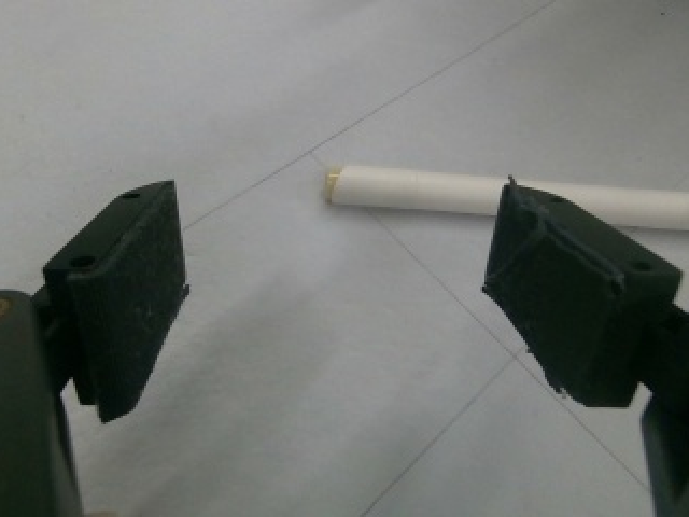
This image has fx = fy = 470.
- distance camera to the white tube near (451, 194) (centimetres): 15.5
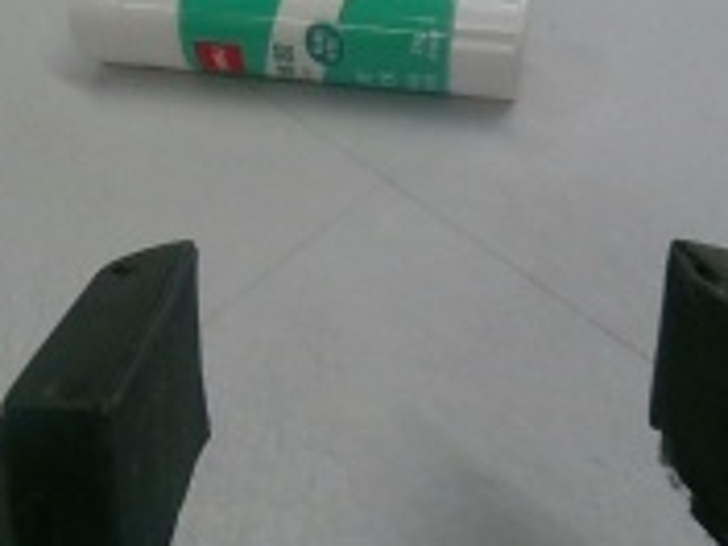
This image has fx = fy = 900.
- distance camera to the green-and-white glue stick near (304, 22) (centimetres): 18.0
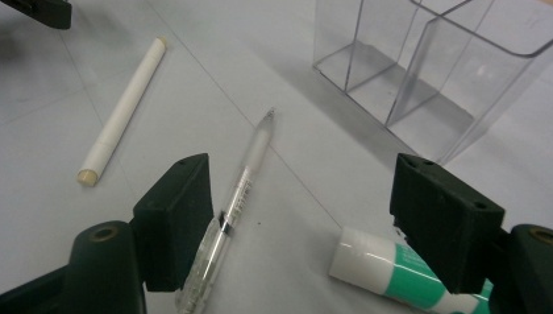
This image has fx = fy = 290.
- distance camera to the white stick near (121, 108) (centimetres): 20.8
